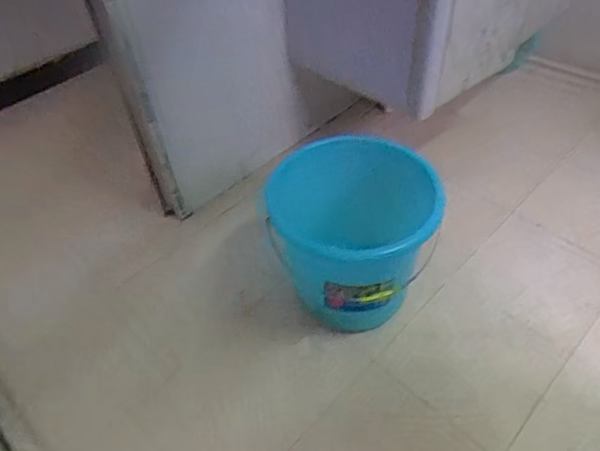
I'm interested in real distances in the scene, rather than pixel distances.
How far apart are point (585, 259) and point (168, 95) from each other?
1.131 m

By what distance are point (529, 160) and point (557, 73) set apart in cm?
29.3

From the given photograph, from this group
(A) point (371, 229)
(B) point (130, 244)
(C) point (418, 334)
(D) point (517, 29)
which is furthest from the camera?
(B) point (130, 244)

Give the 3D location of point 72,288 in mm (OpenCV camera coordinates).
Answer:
(-642, 178, 1359)

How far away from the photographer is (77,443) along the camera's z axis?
926mm

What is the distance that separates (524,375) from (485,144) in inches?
34.32

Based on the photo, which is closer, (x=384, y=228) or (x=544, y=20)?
(x=384, y=228)

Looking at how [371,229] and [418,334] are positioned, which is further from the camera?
[418,334]

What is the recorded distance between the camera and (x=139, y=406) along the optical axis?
99.8 centimetres

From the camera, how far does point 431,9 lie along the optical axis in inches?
35.75

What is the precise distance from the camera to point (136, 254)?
54.92 inches

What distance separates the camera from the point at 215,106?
1309mm

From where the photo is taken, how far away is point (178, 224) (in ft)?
4.548

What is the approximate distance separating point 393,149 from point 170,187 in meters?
0.648

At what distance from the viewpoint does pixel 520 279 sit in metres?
1.155

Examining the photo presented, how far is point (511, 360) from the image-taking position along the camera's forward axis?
102.7cm

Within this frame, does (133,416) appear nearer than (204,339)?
Yes

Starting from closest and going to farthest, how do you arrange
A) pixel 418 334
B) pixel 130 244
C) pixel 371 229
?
pixel 371 229 → pixel 418 334 → pixel 130 244

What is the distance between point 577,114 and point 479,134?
29.5cm

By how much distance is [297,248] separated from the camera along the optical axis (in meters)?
0.908

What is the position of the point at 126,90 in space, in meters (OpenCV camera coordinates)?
(-0.420, -0.324, 1.162)

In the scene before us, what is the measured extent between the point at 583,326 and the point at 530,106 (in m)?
0.739

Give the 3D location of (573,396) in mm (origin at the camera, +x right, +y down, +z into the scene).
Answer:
(551, 344, 968)
